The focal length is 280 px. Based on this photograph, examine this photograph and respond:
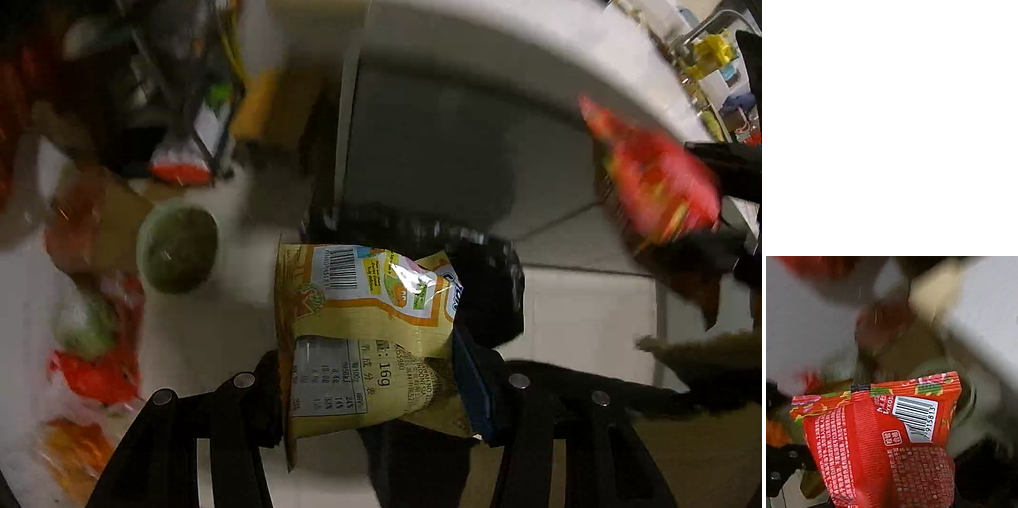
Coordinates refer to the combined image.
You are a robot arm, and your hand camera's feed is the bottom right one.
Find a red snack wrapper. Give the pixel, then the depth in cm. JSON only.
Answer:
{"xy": [888, 464], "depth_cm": 10.1}

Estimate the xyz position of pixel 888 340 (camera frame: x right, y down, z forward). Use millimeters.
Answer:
(-14, -159, 1056)

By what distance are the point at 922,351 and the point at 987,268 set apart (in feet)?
2.869

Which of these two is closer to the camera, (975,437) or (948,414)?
(948,414)

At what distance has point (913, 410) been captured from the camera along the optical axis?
0.396 ft

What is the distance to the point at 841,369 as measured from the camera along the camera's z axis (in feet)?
4.079

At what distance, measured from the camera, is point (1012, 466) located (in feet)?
1.550

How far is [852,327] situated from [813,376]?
305mm

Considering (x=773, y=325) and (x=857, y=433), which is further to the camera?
(x=773, y=325)

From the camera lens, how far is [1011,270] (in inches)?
9.04

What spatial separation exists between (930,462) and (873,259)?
1.164 meters

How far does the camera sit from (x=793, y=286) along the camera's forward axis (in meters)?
1.069

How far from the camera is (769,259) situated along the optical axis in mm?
950

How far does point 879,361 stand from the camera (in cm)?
111.5

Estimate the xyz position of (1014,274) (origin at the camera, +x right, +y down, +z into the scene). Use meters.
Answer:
(0.112, -0.103, 0.226)

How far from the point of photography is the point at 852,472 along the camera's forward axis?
98mm

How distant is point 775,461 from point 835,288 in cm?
108.6

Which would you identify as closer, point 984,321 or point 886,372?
point 984,321
